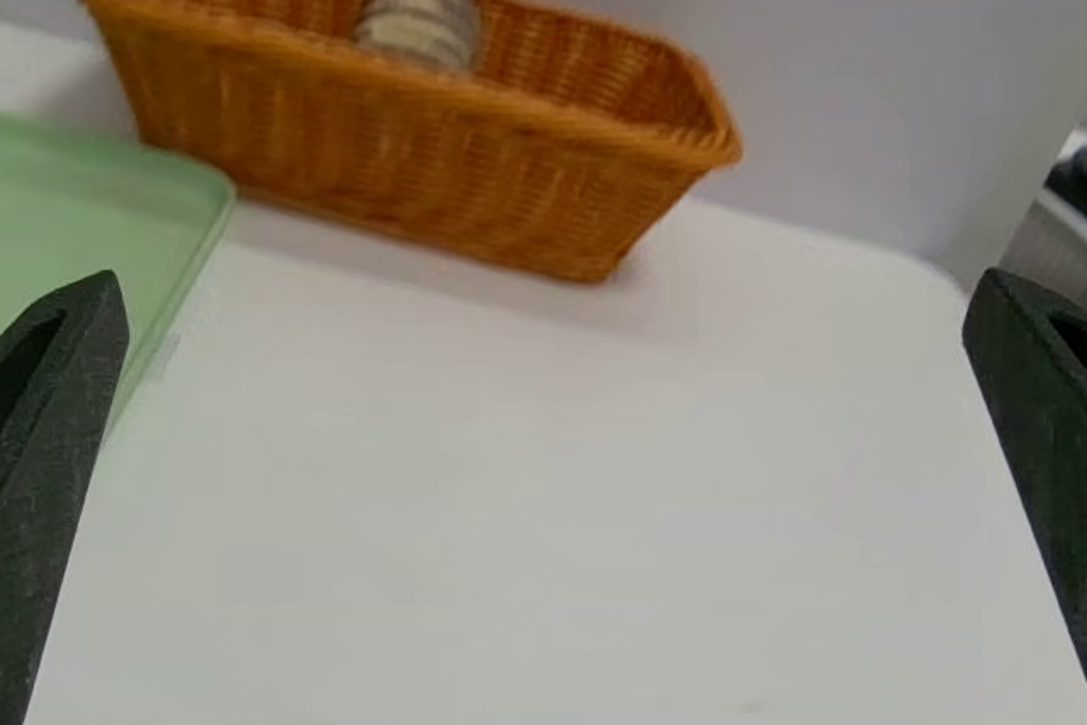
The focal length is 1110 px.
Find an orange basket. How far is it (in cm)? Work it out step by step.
Location: (517, 165)
Edges: (93, 18), (693, 181)
Apparent size = √((693 − 93)² + (181 − 18)²) = 622 px
Real size ≈ 25.2 cm
Distance = focal length × real size / apparent size = 1110 × 25.2 / 622 = 45.0 cm
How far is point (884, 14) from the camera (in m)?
0.61
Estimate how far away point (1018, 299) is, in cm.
10.9
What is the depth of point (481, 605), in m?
0.31
